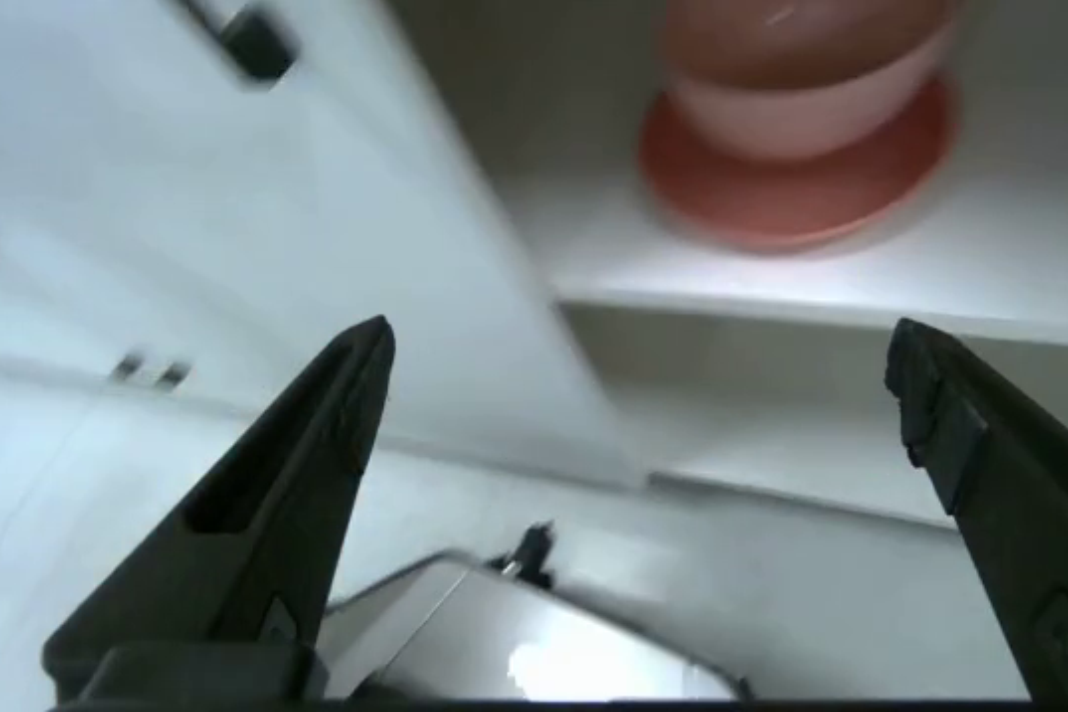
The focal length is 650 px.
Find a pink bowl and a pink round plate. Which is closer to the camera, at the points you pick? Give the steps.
Pink bowl: pixel (798, 68), depth ≈ 36.9 cm
Pink round plate: pixel (764, 205), depth ≈ 32.9 cm
Comparison: 32.9 < 36.9
Closer to the camera: pink round plate
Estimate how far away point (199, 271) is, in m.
0.445
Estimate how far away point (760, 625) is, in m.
0.622
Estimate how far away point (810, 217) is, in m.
0.318
